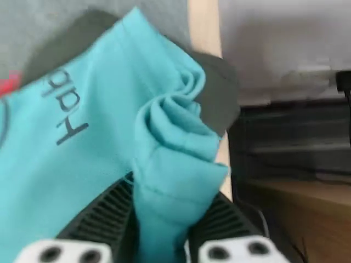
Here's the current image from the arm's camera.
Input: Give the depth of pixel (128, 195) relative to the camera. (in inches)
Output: I'd estimate 4.0 in.
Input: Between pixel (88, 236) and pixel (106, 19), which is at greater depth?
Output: My answer is pixel (106, 19).
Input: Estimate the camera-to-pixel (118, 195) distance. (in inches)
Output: I'd estimate 4.0 in.
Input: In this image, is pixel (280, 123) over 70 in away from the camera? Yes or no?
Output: No
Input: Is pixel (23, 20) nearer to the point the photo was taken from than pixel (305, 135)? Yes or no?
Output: Yes
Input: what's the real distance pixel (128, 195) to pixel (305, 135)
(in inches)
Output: Close to 37.1 in.
